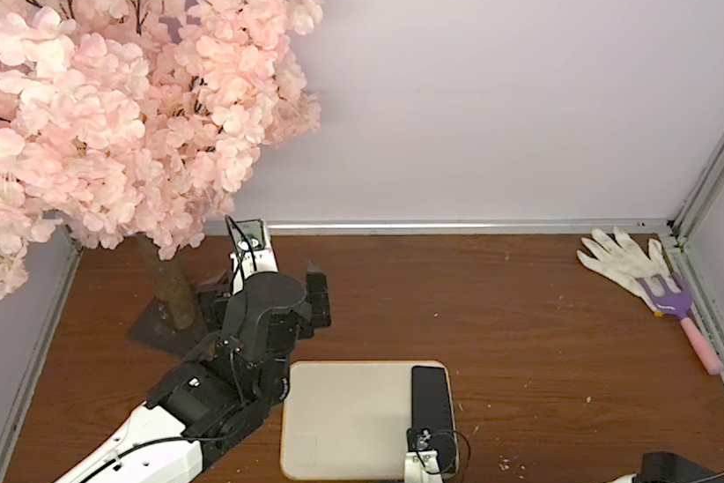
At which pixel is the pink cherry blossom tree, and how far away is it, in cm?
(100, 74), 55.8 cm
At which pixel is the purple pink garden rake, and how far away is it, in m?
(676, 300), 1.111 m
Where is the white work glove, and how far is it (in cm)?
(616, 260), 117.9 cm
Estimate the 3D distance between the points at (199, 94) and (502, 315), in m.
0.64
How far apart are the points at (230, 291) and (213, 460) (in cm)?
19.2
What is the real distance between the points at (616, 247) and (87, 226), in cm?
93.8
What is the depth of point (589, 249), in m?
1.20
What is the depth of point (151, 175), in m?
0.71
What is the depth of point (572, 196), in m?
1.26
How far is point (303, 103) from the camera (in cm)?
91.4
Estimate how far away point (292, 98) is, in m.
0.90
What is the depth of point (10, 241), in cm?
74.9
